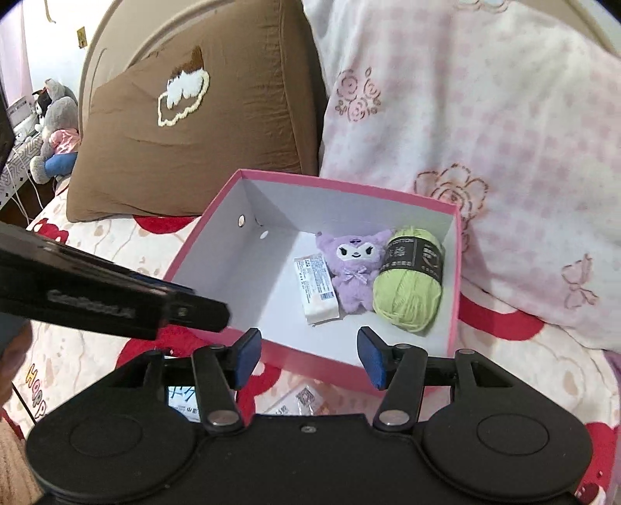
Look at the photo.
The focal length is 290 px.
What's the distance from my viewpoint to the spot at pixel (x=530, y=383)? No need to be exact.
=> About 26 cm from the camera.
From this vantage point, how far off is the spot at pixel (x=163, y=215)? No need to be exact.
=> Around 49 cm.
If you measured straight from the spot at pixel (x=201, y=59) to the spot at pixel (x=496, y=126) with a ruler, what would you get? No need to be exact.
=> Roughly 41 cm in a straight line.
Given 70 cm, is the spot at pixel (x=201, y=59) nearer the camera than that? Answer yes or no.
=> yes
Which is further off, the spot at pixel (x=415, y=61) or the spot at pixel (x=504, y=224)?
=> The spot at pixel (x=504, y=224) is the farther one.
How far off is the spot at pixel (x=385, y=70) from whoever took this picture? No need to be exact.
=> It's roughly 26 cm from the lens.
The spot at pixel (x=496, y=126) — depth? No need to be exact.
=> That's 24 cm.
